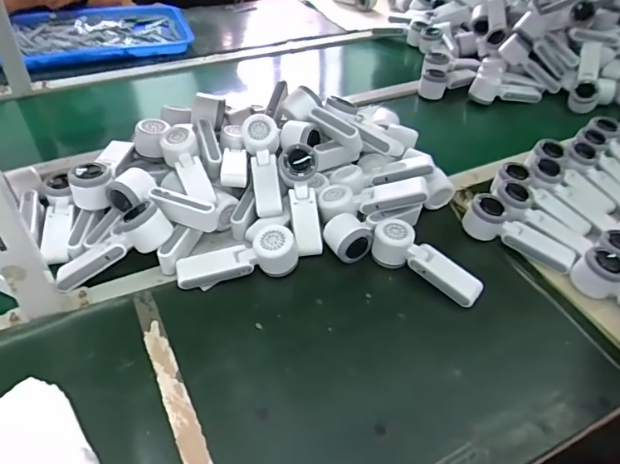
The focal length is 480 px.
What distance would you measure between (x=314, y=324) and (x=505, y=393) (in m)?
0.247

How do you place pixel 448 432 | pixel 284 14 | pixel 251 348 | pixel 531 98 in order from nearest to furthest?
pixel 448 432, pixel 251 348, pixel 531 98, pixel 284 14

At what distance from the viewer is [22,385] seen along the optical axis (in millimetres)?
498

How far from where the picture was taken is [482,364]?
607 mm

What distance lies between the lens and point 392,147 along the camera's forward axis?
753 mm

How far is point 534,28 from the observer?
3.555ft

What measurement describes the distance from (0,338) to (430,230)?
25.06 inches

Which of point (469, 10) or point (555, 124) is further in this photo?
point (469, 10)

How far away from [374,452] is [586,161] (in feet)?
2.122

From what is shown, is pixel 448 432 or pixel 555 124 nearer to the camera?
pixel 448 432

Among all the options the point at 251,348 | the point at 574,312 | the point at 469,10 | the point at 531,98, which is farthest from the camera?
the point at 469,10

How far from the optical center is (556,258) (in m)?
0.709

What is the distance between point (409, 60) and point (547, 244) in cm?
81.2

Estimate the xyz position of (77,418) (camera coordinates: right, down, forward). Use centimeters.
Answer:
(-25.0, 20.1, 51.2)

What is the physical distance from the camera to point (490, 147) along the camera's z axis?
4.189 ft

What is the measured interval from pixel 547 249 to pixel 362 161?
321 mm

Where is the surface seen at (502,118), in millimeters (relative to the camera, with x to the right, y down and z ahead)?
(506, -300, 1260)

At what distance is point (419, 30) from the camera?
129.1 centimetres

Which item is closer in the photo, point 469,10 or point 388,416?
point 388,416

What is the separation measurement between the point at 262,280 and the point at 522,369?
0.358 metres

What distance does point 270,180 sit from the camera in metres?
0.743

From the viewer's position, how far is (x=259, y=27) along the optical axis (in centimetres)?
164.8

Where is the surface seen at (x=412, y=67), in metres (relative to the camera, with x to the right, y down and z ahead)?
(0.291, -0.467, 1.356)
